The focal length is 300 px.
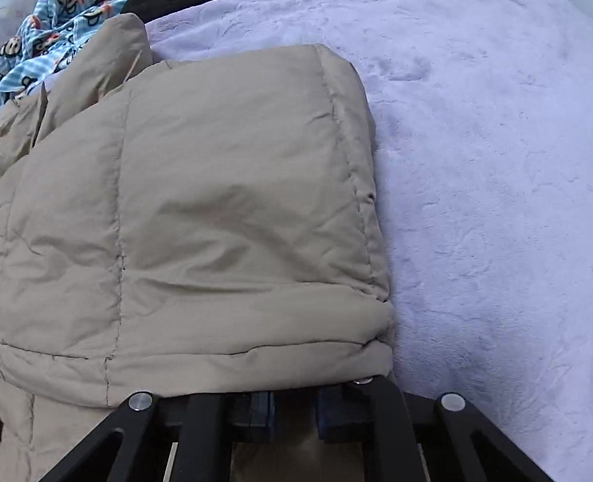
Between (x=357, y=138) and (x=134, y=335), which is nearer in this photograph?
(x=134, y=335)

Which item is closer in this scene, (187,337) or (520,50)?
(187,337)

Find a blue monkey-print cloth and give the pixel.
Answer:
(55, 25)

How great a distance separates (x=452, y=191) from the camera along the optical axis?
0.443 ft

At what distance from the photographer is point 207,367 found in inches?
2.97

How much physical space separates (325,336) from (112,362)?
0.230ft

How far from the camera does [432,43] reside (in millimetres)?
194

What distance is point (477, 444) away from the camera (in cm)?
5.2

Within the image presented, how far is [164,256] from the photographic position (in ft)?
0.314

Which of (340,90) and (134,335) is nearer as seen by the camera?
(134,335)

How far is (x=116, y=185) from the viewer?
0.106 m

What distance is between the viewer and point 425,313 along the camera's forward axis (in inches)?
4.49

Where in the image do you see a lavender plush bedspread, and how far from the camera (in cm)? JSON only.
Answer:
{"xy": [525, 182], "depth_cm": 12.9}

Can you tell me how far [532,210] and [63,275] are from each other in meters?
0.221

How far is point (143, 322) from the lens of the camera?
88 millimetres

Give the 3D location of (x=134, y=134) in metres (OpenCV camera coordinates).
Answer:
(-0.070, -0.046, 0.112)

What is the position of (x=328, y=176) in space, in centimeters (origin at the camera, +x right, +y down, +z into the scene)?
(1.1, -2.2, 10.1)

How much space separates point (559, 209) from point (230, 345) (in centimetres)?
17.1

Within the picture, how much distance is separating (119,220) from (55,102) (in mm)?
174

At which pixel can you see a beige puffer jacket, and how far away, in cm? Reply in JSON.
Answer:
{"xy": [187, 222], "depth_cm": 9.7}
